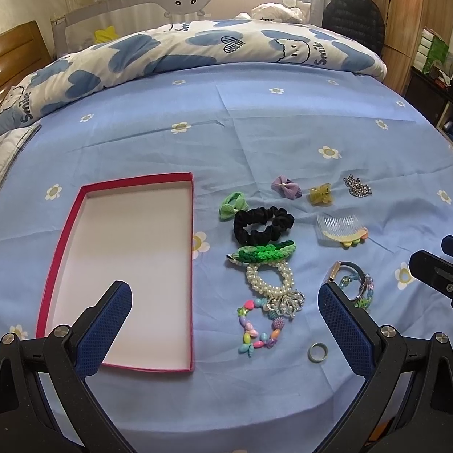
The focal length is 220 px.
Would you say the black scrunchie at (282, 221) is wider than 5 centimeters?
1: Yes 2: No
1: Yes
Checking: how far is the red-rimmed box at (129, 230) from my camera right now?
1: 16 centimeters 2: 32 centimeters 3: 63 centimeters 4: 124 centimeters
2: 32 centimeters
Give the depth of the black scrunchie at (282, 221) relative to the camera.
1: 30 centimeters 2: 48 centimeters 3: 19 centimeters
1: 30 centimeters
